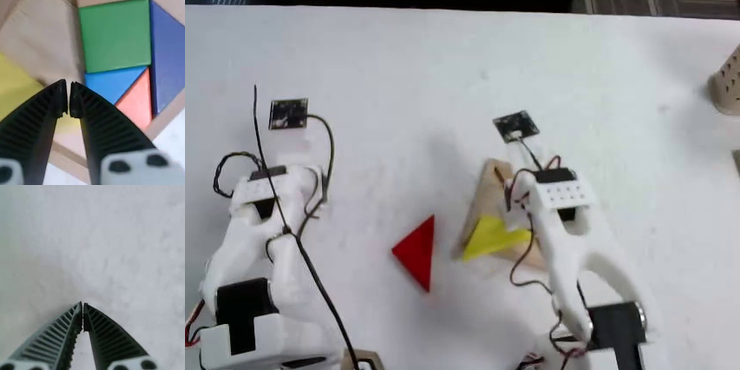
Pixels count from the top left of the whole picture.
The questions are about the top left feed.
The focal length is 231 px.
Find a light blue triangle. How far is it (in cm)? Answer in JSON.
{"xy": [111, 82], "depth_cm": 13.0}
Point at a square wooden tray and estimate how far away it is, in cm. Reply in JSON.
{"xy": [6, 15], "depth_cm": 12.2}
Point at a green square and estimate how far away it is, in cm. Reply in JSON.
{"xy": [115, 34], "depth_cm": 12.2}
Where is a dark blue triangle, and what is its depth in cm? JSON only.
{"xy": [176, 54], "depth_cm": 12.7}
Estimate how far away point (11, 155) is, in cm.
8.1
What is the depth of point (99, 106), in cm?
10.6
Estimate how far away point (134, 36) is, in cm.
12.3
